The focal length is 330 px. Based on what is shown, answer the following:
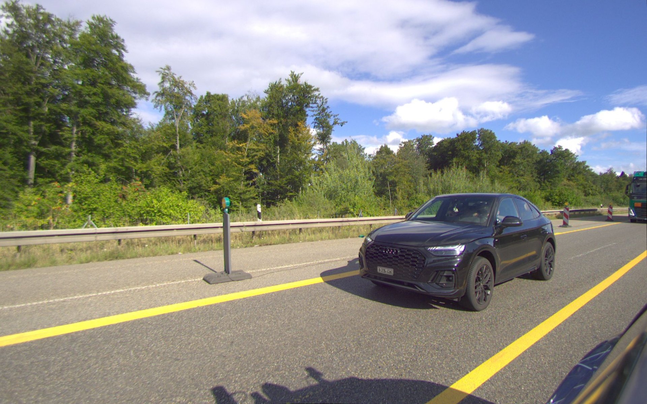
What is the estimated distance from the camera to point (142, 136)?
34.7 meters

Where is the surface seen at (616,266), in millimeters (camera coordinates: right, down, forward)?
(6784, 1505, 7639)

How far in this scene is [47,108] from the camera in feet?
137

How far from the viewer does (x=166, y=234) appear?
9.35 meters

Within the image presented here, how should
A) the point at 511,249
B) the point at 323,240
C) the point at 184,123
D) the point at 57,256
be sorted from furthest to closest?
the point at 184,123 > the point at 323,240 > the point at 57,256 > the point at 511,249

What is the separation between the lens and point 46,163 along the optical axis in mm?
41372

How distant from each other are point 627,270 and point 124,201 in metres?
21.3

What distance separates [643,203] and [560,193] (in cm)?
3646

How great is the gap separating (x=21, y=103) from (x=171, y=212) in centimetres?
4454

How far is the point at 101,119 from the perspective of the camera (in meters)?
39.6

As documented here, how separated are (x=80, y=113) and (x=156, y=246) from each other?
4086 centimetres

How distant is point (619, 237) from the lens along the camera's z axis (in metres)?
13.8

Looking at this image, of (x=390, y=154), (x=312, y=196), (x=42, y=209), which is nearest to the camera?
(x=42, y=209)

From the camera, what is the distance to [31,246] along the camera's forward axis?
8.35 m

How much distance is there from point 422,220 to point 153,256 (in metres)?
6.86

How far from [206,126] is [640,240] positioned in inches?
2752

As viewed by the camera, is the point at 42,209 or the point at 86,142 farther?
the point at 86,142

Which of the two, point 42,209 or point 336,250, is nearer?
point 336,250

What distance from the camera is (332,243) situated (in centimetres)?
1117

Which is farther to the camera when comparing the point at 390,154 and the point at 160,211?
the point at 390,154

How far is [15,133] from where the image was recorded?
37.8m

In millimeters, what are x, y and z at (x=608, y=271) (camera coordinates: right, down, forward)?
(6107, 1491, 7062)

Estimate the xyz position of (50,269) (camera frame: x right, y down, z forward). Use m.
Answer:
(-5.59, 1.43, 6.97)
